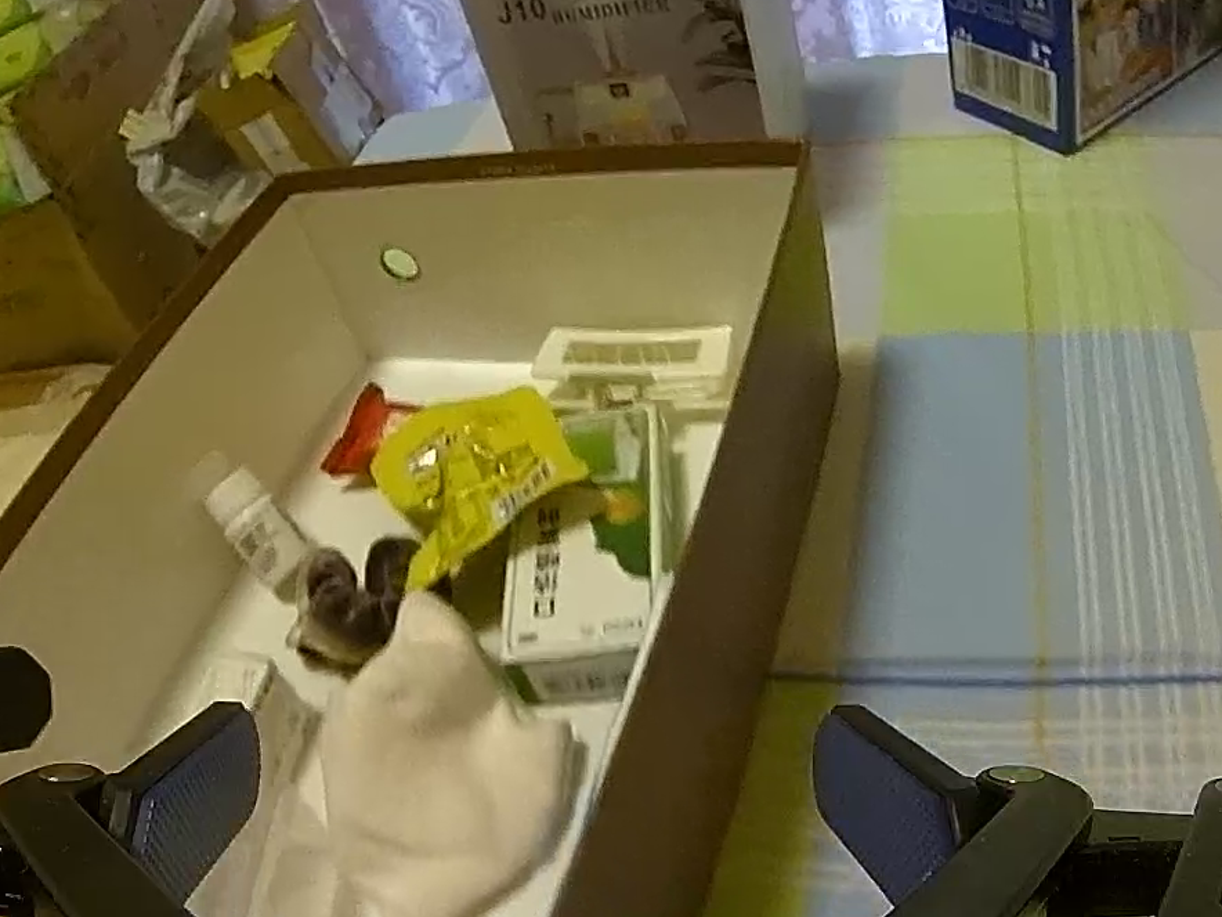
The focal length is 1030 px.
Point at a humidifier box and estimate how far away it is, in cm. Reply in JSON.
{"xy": [631, 0], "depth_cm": 42.1}
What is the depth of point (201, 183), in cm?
110.5
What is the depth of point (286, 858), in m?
0.337
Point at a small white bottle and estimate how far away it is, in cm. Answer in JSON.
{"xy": [257, 526], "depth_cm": 41.0}
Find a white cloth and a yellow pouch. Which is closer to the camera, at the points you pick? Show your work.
White cloth: pixel (444, 789), depth ≈ 30.8 cm
Yellow pouch: pixel (472, 470), depth ≈ 39.4 cm
Depths: 30.8 < 39.4
Answer: white cloth
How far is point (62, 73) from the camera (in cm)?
104.1
